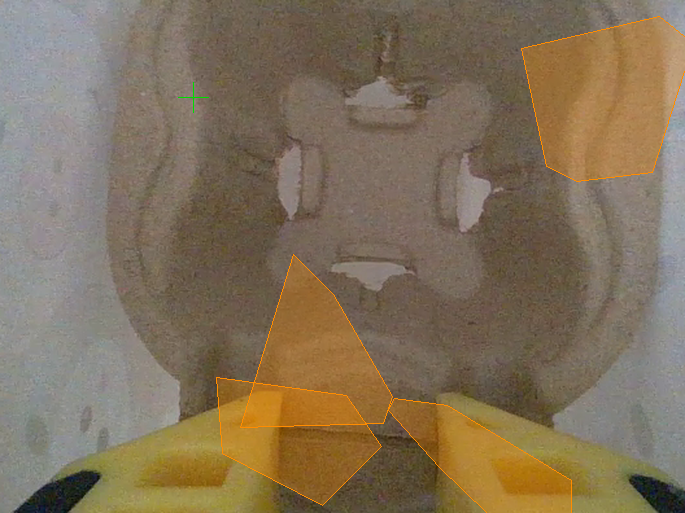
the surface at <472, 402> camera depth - 85 mm
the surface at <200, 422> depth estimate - 79 mm
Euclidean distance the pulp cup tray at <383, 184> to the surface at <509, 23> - 44 mm
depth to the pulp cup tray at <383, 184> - 122 mm
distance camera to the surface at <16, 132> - 206 mm
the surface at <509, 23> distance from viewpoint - 104 mm
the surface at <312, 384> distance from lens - 91 mm
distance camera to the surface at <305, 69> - 118 mm
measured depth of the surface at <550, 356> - 96 mm
